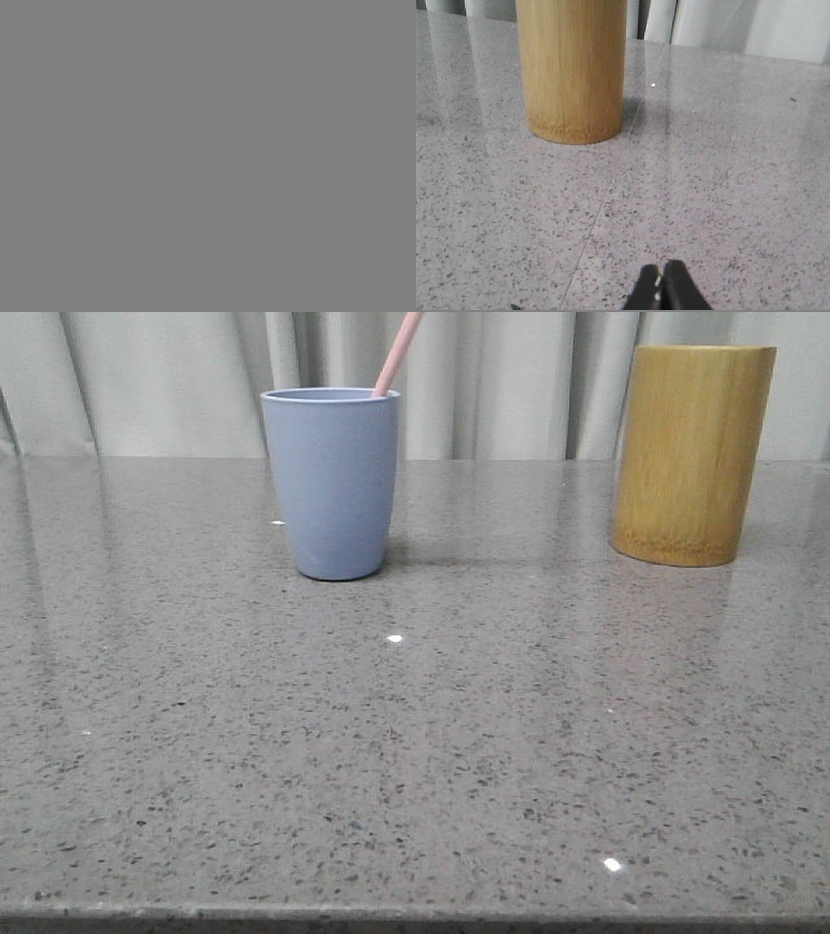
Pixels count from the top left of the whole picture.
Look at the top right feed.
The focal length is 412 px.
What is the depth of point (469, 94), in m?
0.39
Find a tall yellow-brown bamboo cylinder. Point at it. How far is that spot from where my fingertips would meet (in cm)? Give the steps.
Where the fingertips would meet: at (670, 294), depth: about 11.7 cm
Tall yellow-brown bamboo cylinder: at (571, 64), depth: about 29.1 cm
Forward = object depth - fingertip depth = 29.1 - 11.7 = 17.4 cm
Right of the fingertips: about -6.5 cm
Down from the fingertips: about -11.4 cm
Distance = sqrt(forward^2 + right^2 + down^2) = sqrt(17.4^2 + (-6.5)^2 + (-11.4)^2) = 21.8 cm
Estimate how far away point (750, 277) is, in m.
0.22
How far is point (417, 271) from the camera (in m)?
0.20
